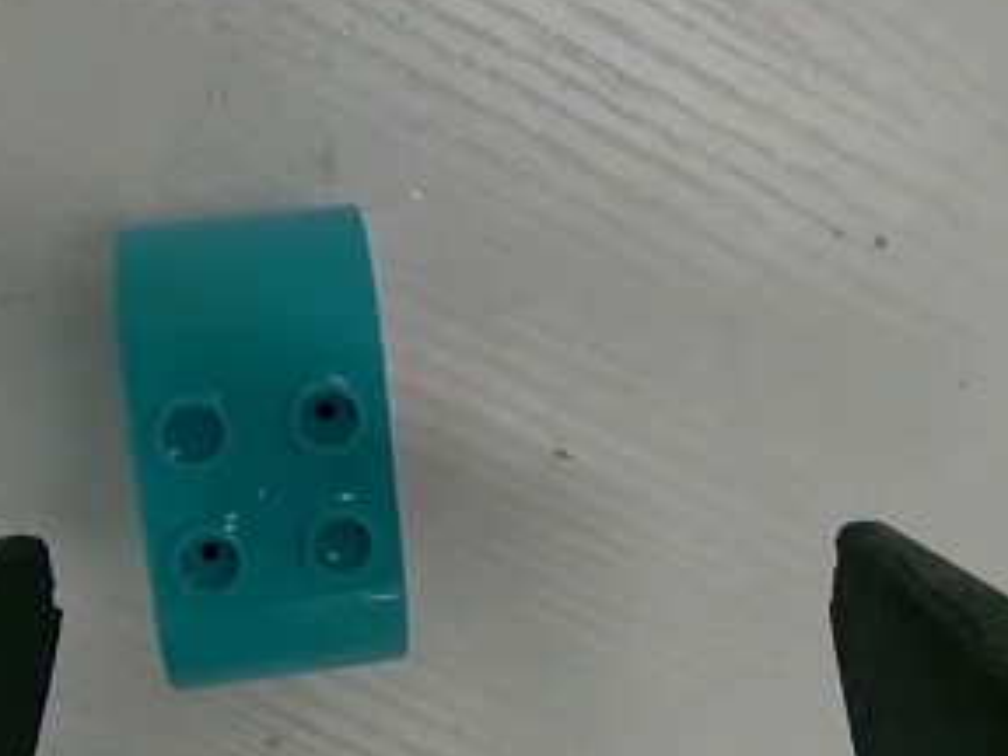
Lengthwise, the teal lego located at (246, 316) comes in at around 59mm.
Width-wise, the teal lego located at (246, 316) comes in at 31mm.
